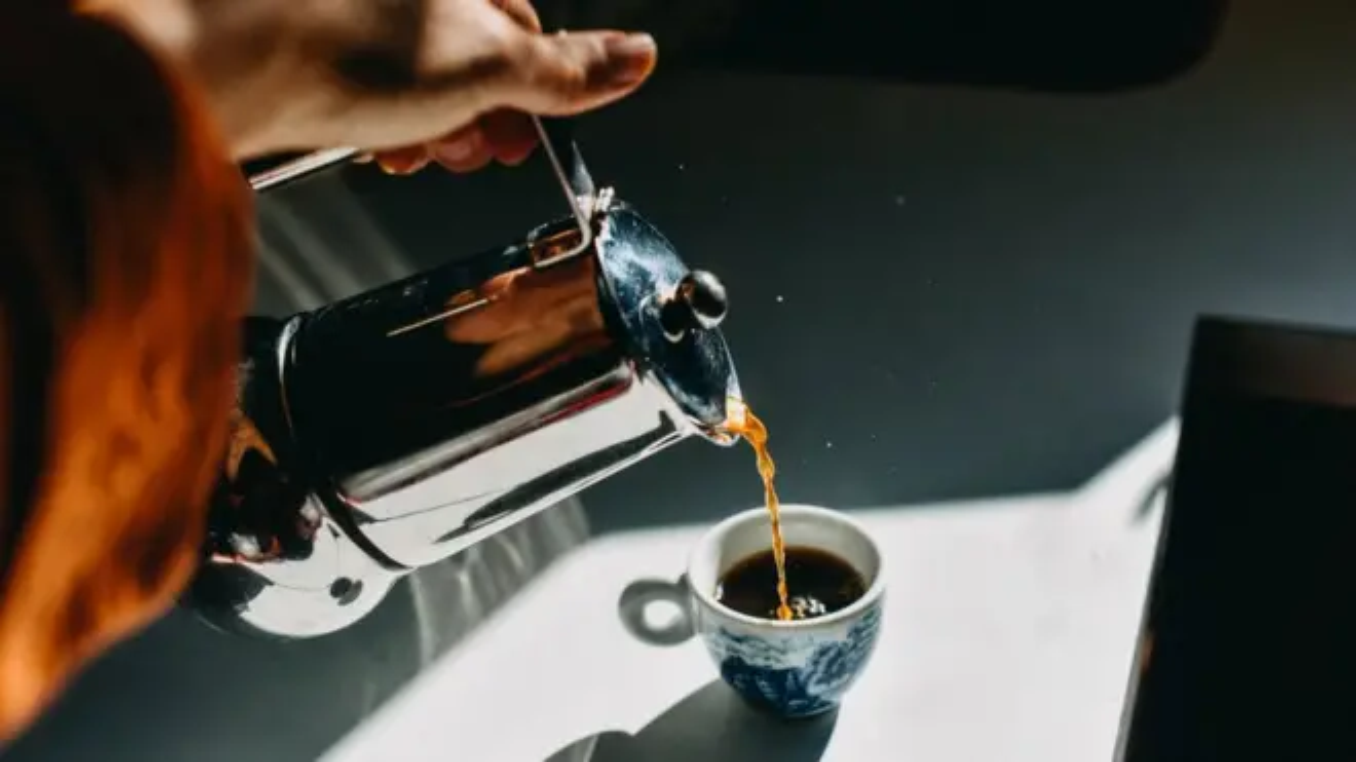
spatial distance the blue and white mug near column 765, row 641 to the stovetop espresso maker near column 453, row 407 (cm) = 15.2
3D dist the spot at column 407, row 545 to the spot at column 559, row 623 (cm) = 16.0
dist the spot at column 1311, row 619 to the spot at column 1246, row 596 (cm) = 2.2
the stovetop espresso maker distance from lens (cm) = 66.7
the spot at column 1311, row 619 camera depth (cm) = 77.9
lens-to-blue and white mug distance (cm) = 76.4
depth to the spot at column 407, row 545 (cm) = 70.0
